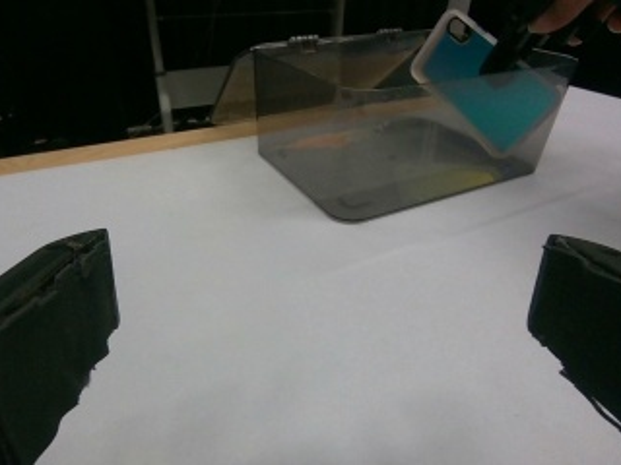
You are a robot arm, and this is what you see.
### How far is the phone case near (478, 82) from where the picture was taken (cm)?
Maybe 30.6 cm.

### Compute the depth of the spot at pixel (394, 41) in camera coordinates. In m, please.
It's roughly 0.452 m from the lens.

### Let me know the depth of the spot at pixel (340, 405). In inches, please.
I'd estimate 7.6 in.

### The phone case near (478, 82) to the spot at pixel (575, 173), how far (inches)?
That's roughly 6.7 in.

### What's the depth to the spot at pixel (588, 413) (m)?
Close to 0.196 m.

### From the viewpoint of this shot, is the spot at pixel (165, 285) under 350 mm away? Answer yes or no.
yes

